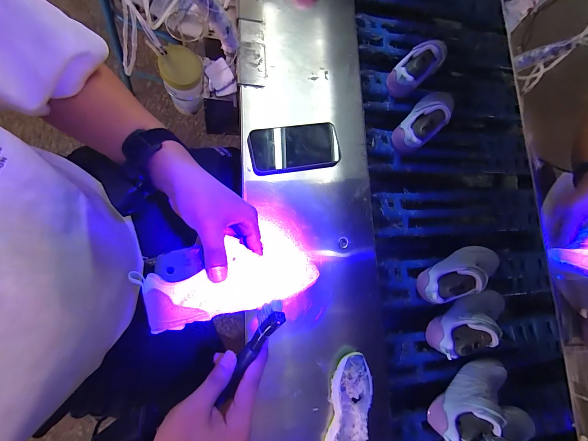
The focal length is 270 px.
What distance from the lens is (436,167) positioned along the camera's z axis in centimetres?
62.3

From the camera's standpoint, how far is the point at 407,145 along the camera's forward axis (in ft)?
1.82

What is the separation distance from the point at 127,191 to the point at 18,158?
0.283 feet

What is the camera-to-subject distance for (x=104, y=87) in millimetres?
307

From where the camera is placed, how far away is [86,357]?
1.116 feet

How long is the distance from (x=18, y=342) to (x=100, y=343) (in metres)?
0.15

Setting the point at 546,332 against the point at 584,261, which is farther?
the point at 546,332

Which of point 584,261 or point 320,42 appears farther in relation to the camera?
point 320,42

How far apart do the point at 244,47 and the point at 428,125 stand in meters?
0.38

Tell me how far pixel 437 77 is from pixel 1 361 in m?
0.84

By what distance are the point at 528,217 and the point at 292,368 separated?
0.63m

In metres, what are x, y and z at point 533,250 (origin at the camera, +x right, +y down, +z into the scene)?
(0.556, 0.069, 0.633)

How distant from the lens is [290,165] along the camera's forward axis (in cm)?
48.9

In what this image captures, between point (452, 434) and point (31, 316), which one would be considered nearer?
point (31, 316)

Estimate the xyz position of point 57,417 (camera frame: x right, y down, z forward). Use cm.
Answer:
(-37.8, 31.5, 43.7)

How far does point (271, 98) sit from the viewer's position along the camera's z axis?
1.698 feet

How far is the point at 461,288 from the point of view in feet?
1.63

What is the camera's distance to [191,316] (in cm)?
26.3

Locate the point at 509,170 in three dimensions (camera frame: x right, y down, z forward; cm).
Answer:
(53.0, -12.5, 67.4)

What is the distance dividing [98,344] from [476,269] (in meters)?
0.62

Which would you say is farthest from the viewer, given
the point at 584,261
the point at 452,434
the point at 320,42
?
the point at 320,42

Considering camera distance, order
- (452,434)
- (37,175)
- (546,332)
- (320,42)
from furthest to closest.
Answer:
1. (546,332)
2. (320,42)
3. (452,434)
4. (37,175)

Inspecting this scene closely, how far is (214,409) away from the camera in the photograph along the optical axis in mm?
273
